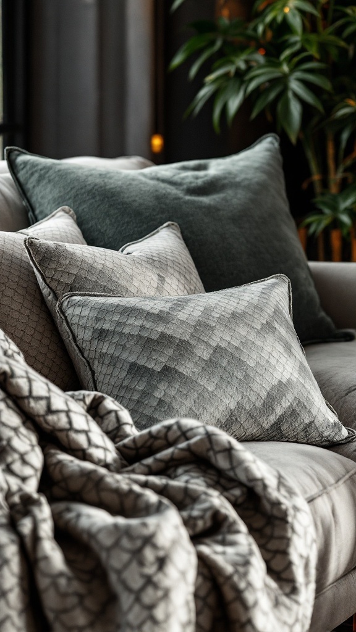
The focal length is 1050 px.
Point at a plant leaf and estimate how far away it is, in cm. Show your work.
Location: (290, 114)
Edge pixels: (287, 90), (293, 144)
Size in pixels = sqrt((293 - 287)^2 + (144 - 90)^2) = 54 px
True size ≈ 12.2 cm
Distance from the camera = focal length * true size / size in pixels = 1050 * 12.2 / 54 = 237.2 cm
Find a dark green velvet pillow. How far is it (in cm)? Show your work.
Location: (201, 208)
Edge pixels: (6, 157), (346, 334)
Size in pixels = sqrt((346 - 6)^2 + (334 - 157)^2) = 383 px
True size ≈ 63.0 cm
Distance from the camera = focal length * true size / size in pixels = 1050 * 63.0 / 383 = 172.7 cm
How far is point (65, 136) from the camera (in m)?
2.506
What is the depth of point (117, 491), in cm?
122.7
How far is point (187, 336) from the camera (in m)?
1.426
